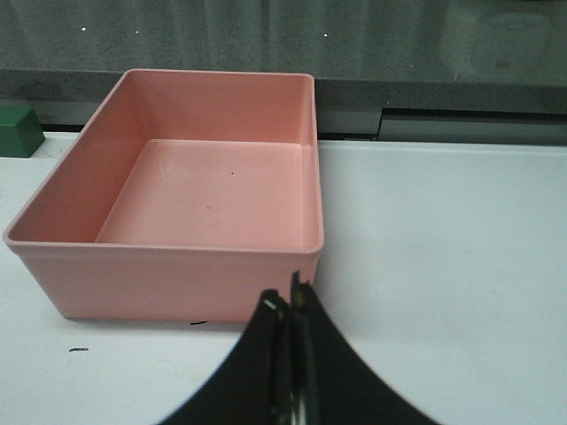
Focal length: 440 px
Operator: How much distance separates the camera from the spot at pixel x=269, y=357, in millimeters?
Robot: About 80 mm.
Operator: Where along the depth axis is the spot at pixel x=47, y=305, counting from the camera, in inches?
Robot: About 15.6 in from the camera.
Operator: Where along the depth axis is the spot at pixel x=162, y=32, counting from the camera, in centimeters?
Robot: The camera is 69.1 cm from the spot at pixel x=162, y=32.
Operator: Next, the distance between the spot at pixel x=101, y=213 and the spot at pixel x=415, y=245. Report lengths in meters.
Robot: They're about 0.337 m apart.
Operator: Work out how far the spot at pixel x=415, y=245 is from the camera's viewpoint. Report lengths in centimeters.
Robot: It's 46.5 cm away.
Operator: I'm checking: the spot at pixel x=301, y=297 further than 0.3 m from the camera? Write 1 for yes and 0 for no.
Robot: 0
